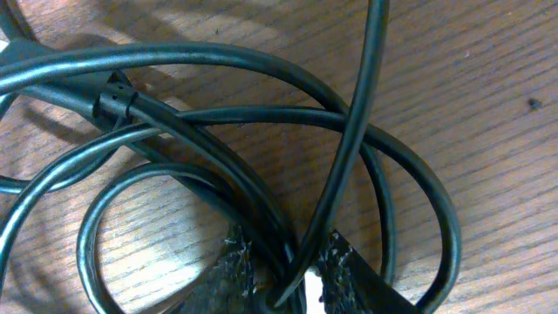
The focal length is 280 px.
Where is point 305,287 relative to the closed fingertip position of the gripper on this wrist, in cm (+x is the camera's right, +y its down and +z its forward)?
(1.0, 1.0, 0.1)

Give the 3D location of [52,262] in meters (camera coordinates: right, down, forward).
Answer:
(-0.083, 0.040, 0.104)

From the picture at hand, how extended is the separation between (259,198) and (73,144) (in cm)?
6.7

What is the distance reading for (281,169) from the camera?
3.67 inches

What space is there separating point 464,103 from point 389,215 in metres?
0.042

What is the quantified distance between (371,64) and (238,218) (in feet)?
0.192

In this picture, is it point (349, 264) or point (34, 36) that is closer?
point (349, 264)

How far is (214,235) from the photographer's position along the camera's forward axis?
0.314 feet

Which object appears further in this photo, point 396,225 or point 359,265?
point 396,225

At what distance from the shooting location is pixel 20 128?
0.314ft

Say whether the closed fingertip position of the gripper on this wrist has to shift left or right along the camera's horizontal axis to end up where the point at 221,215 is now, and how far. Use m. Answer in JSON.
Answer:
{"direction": "left", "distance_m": 0.017}

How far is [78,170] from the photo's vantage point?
88 mm

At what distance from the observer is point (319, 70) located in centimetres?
8.8

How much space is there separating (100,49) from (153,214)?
5.3 centimetres

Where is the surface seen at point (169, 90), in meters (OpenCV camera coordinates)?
(-0.034, -0.021, 0.091)

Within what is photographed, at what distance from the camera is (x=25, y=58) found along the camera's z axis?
0.077m

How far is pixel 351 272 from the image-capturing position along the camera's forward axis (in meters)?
0.065

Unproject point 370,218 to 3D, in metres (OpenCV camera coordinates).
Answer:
(0.032, 0.021, 0.094)

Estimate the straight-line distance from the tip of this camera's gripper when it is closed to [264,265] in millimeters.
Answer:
4

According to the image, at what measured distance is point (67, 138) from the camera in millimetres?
95

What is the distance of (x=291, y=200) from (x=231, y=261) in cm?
2.8

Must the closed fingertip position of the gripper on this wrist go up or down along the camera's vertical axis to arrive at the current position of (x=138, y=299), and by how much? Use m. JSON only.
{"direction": "down", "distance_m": 0.019}

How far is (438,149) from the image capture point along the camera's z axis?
0.293 ft

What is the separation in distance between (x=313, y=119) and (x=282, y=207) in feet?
0.109

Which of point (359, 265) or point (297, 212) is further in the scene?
point (297, 212)
